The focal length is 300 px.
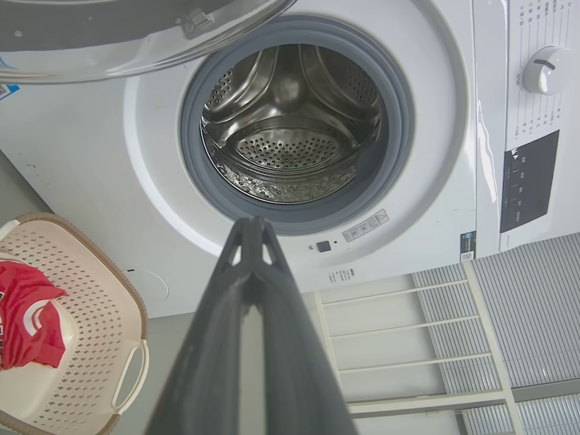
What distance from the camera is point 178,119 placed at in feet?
1.415

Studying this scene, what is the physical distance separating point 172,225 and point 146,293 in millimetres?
217

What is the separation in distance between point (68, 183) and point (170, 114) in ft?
0.763

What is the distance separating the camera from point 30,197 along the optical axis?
493 mm

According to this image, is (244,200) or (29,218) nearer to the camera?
(29,218)

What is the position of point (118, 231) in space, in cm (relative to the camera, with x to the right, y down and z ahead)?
(-32.6, 2.8, 53.4)

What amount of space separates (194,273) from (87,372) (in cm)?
24.7

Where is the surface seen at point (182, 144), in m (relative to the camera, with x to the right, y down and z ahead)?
(-0.170, -0.115, 0.452)

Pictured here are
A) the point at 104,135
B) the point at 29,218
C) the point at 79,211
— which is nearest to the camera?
the point at 29,218

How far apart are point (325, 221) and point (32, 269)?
0.479 meters

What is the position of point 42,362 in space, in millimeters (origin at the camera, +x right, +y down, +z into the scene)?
(-409, 242, 445)

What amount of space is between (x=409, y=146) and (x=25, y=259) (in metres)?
0.617

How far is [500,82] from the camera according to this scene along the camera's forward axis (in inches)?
15.48

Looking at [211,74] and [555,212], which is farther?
[555,212]

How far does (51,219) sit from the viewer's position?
38.2 centimetres

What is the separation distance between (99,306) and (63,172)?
24.8 cm

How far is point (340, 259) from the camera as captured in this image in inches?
22.77

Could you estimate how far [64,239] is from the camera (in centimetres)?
42.0

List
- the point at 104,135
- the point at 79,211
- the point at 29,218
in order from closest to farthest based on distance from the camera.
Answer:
the point at 29,218, the point at 104,135, the point at 79,211

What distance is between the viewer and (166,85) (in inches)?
15.72

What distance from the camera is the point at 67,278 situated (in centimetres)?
46.8

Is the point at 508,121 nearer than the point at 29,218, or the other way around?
the point at 29,218

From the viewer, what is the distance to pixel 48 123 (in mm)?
410
